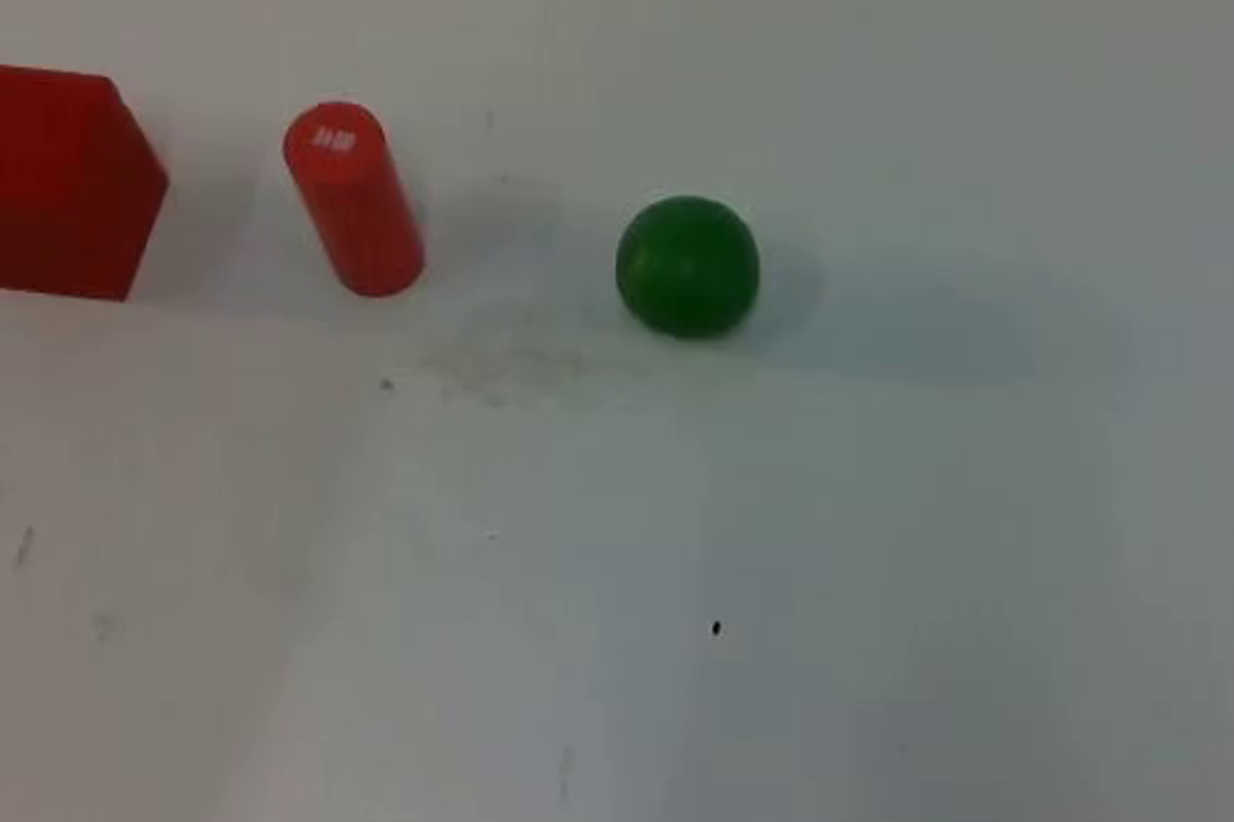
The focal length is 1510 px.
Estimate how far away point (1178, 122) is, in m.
0.520
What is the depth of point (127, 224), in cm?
47.5
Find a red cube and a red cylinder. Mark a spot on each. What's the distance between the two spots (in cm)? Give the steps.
Red cube: at (80, 167), depth: about 44.3 cm
Red cylinder: at (333, 147), depth: about 43.2 cm
Gap across the image: about 7.6 cm
Depth gap = 44.3 - 43.2 = 1.1 cm
Total distance = sqrt(gap across the image^2 + depth gap^2) = sqrt(7.6^2 + 1.1^2) = 7.7 cm
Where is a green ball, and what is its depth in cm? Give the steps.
Pixel: (686, 254)
Edges: (617, 266), (758, 266)
Apparent size = 758 - 617 = 141 px
Real size: about 4.3 cm
Distance from the camera = focal length * real size / apparent size = 1510 * 4.3 / 141 = 46.0 cm
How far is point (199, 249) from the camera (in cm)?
48.9
